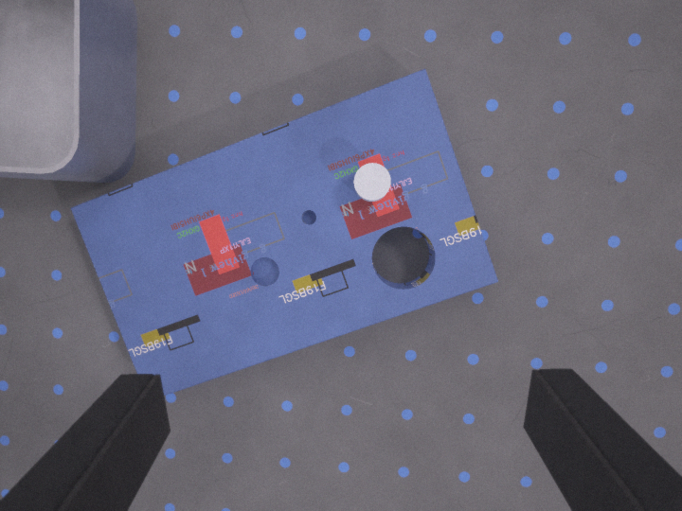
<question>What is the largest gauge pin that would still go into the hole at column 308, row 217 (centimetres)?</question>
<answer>0.6 cm.</answer>
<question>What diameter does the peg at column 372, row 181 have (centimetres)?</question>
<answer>1.4 cm.</answer>
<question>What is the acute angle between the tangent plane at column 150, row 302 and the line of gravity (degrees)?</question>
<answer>90°.</answer>
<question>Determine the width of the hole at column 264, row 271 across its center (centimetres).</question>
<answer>1.2 cm.</answer>
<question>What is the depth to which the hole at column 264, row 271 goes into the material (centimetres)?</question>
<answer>0.3 cm.</answer>
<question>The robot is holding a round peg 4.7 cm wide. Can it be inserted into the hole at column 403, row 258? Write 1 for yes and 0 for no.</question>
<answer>0</answer>
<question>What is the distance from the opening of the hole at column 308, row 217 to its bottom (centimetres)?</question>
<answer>0.4 cm.</answer>
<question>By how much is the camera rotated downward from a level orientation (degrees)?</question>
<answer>84°.</answer>
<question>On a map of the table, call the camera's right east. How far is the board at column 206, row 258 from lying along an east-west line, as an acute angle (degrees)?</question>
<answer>20°.</answer>
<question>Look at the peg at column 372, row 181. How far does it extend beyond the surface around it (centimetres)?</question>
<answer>1.2 cm.</answer>
